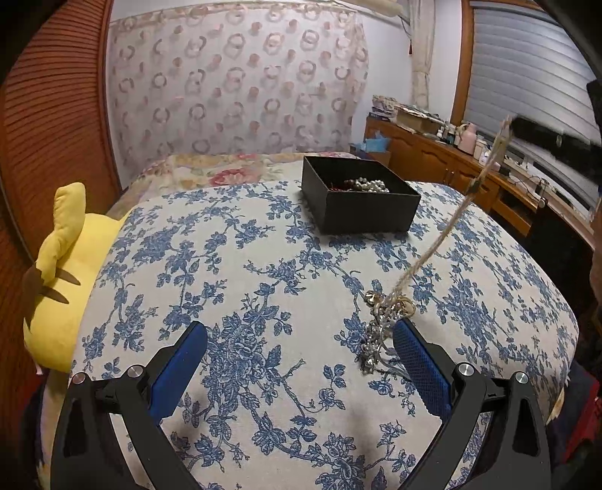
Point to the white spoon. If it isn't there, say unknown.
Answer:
unknown
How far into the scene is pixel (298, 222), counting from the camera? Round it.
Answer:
The z-distance from the camera to pixel (298, 222) is 0.29m.
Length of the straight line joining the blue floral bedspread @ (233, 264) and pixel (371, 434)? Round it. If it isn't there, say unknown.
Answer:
The distance from the blue floral bedspread @ (233, 264) to pixel (371, 434) is 0.19m.
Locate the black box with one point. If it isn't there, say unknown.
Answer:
(358, 198)
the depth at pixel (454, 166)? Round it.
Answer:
The range from the camera to pixel (454, 166) is 1.21m.
